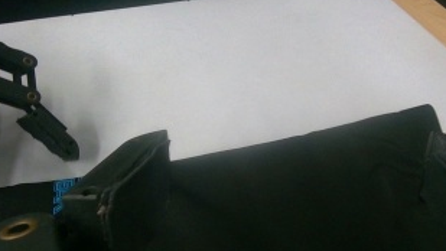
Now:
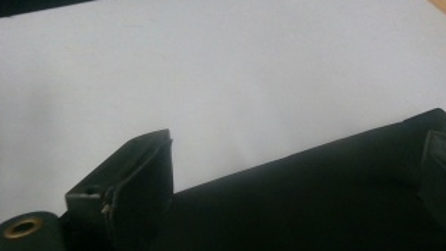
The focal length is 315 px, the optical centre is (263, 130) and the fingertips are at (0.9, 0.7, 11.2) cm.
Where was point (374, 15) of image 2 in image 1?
[373, 32]
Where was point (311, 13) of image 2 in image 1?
[320, 28]
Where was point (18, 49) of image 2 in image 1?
[80, 41]
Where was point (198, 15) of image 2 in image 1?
[228, 23]
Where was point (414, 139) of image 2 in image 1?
[407, 129]
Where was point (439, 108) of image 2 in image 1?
[428, 104]
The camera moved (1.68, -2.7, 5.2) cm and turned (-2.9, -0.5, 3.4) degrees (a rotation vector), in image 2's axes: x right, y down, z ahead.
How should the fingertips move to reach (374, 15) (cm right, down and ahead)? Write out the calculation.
In image 1: (373, 32)
Lens distortion: small
Corrected for the turn = (373, 32) rotated by (2.9, 0.5, -3.4) degrees = (371, 7)
Disparity in y = 7 − 15 = -8 px, too small to triangulate
Depth by eye ≈ 29.4 cm
Right of the camera ≈ 10.4 cm
Down from the camera ≈ -10.9 cm
From the fingertips = (right, down, depth) − fingertips = (10.4, -10.9, 29.4) − (0.9, 0.7, 11.2) = (9.5, -11.6, 18.2) cm
Between the fingers? no
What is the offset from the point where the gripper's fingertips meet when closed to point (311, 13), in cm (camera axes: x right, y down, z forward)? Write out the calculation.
In image 1: (320, 28)
Lens distortion: small
Corrected for the turn = (320, 28) rotated by (2.9, 0.5, -3.4) degrees = (317, 7)
Disparity in x = 317 − 311 = 6 px, too small to triangulate
Depth by eye ≈ 29.2 cm
Right of the camera = (x − centre x) × depth ÷ focal length = (311 − 263) × 29.2 ÷ 315 = 4.4 cm
Down from the camera = (y − centre y) × depth ÷ focal length = (13 − 130) × 29.2 ÷ 315 = -10.8 cm
From the fingertips = (right, down, depth) − fingertips = (4.4, -10.8, 29.2) − (0.9, 0.7, 11.2) = (3.5, -11.5, 18.0) cm
Between the fingers? no
